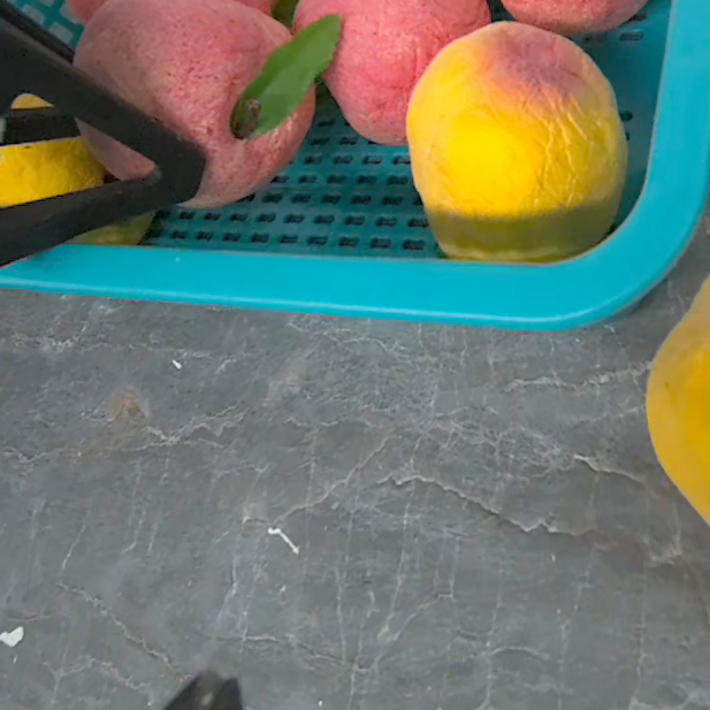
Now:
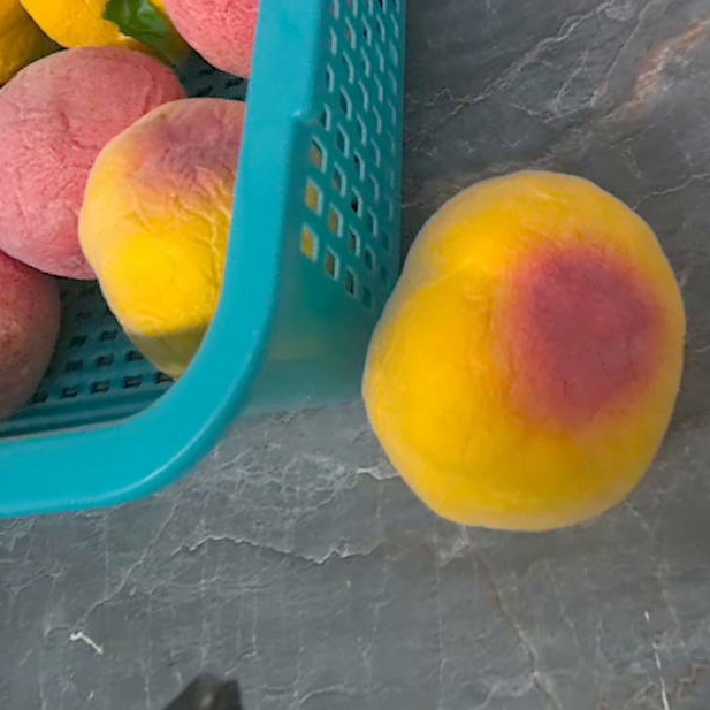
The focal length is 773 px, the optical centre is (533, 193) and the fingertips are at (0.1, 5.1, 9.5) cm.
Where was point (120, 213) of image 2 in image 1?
[471, 101]
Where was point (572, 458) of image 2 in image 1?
out of view
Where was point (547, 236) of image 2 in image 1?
out of view
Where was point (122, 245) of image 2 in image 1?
[468, 128]
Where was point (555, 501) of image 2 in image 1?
out of view
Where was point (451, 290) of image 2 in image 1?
out of view
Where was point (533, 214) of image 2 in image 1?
out of view
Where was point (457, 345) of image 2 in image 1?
out of view
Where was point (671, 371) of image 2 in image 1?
out of view
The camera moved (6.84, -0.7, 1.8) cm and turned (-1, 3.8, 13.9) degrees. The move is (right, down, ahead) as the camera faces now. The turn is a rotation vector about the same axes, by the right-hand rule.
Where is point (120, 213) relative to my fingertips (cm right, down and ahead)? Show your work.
Same point in image 1: (471, 101)
Lens distortion: small
With the camera's turn undone = (471, 101) rotated by (1, -3.8, -13.9) degrees = (397, 111)
Shift in x = 397 - 120 = 277 px
Pixels from centre = 397 - 533 = -136 px
Depth = (focal length * move right - pixels from centre * move ahead) / shift = (773 * 6.84 - (-136) * 1.8) / 277 = (5287.32 - (-244.8)) / 277 = 5532.12 / 277 = 20.0 cm
Right of the camera = (x - centre x) * depth / focal length = (120 - 533) * 20.0 / 773 = -10.7 cm
Down from the camera = (y - centre y) * depth / focal length = (213 - 193) * 20.0 / 773 = 0.5 cm
Offset = (right, down, depth) - fingertips = (-10.7, 0.5, 20.0) - (0.1, 5.1, 9.5) = (-10.8, -4.6, 10.5) cm
Between the fingers? no
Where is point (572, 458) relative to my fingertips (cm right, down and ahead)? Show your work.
Same point in image 1: out of view, so can't triangulate
Estimated depth ≈ 15.2 cm
Right of the camera ≈ 0.8 cm
Down from the camera ≈ 4.9 cm
Offset = (right, down, depth) - fingertips = (0.8, 4.9, 15.2) - (0.1, 5.1, 9.5) = (0.7, -0.2, 5.7) cm
Between the fingers? no
